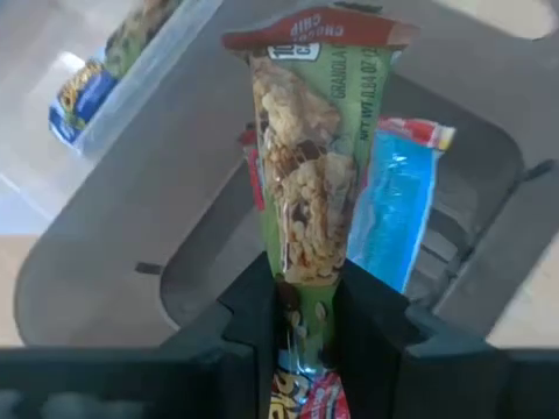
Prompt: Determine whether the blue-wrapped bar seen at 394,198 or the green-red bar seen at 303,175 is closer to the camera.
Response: the green-red bar

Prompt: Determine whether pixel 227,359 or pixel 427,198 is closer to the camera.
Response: pixel 227,359

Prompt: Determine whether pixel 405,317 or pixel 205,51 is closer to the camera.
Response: pixel 405,317

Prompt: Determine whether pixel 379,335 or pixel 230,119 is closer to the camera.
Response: pixel 379,335

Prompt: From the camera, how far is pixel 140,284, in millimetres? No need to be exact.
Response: 187 millimetres

